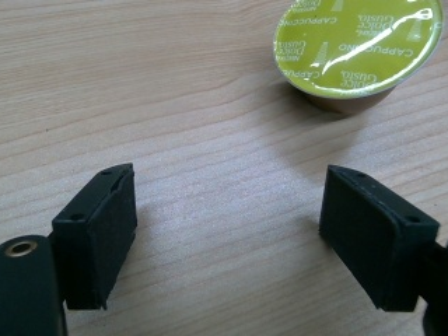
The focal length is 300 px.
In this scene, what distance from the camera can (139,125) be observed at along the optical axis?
0.418 ft

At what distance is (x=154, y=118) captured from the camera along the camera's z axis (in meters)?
0.130

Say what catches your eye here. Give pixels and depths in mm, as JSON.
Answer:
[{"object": "capsule", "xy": [357, 42], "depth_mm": 108}]

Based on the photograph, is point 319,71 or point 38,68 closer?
point 319,71

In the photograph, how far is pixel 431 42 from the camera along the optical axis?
100 millimetres

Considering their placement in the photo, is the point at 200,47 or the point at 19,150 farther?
the point at 200,47

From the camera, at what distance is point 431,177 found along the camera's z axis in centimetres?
12.4

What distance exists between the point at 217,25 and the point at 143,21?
4.0 cm

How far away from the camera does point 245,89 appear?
0.142m

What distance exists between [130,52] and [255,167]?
8.7 centimetres

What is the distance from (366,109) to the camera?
13.6 centimetres

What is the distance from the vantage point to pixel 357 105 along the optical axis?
12.5 centimetres

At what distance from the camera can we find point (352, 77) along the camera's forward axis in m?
0.105

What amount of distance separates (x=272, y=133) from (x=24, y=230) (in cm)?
10.2

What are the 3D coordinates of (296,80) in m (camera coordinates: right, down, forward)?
(0.026, -0.032, 0.112)

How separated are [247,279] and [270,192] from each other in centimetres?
3.3

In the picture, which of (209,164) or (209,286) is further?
(209,164)

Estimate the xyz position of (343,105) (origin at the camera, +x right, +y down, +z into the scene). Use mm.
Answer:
(47, -25, 125)
